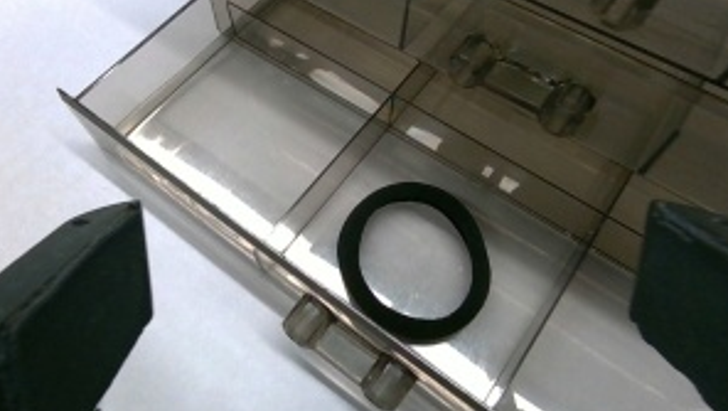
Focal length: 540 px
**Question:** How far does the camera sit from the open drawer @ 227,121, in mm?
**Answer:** Approximately 189 mm.

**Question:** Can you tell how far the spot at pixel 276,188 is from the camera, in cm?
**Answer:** The camera is 17.6 cm from the spot at pixel 276,188.

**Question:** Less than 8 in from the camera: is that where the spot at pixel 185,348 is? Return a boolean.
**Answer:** True

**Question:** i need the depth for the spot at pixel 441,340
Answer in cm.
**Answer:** Maybe 15.4 cm.

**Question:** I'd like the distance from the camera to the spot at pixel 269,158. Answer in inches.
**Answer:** Its depth is about 7.1 in.

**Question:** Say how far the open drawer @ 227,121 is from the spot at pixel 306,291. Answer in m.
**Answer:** My estimate is 0.078 m.

